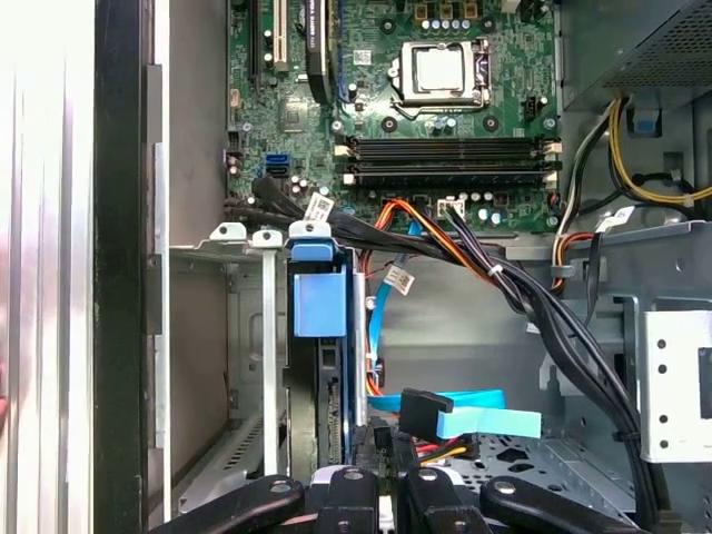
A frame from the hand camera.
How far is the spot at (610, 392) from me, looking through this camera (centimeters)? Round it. 21 cm
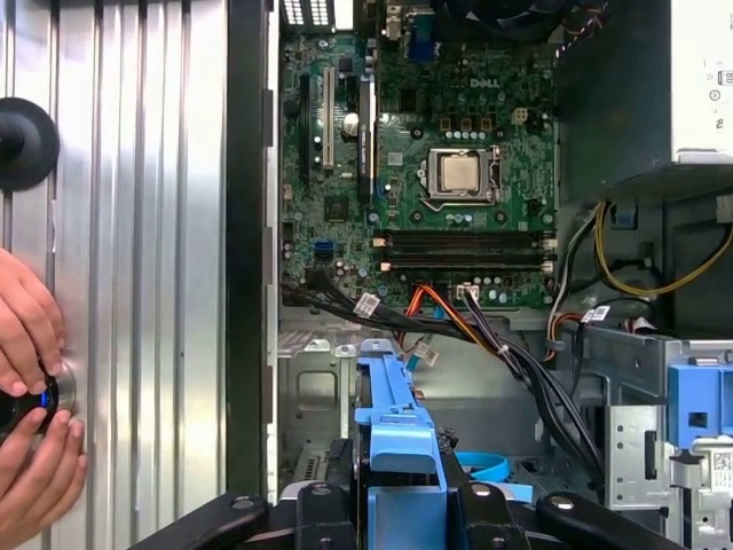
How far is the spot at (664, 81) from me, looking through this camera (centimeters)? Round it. 27 cm
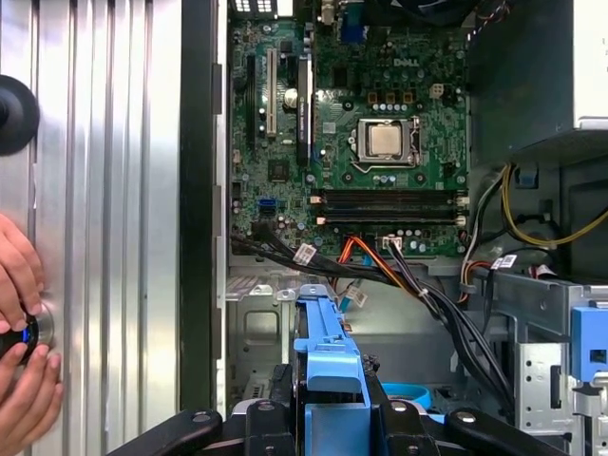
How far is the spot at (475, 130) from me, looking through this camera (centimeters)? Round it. 39 cm
